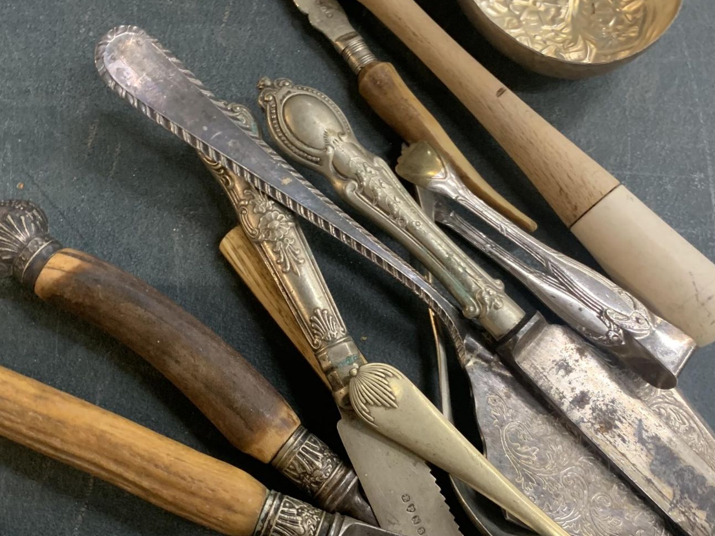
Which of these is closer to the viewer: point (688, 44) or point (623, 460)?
point (623, 460)
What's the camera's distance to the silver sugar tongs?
approx. 277 millimetres
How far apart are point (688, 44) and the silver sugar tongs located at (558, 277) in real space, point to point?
approx. 111 millimetres
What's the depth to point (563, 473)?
approx. 270 millimetres
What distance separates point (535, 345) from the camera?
approx. 274 millimetres
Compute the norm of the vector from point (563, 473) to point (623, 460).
approx. 17 millimetres
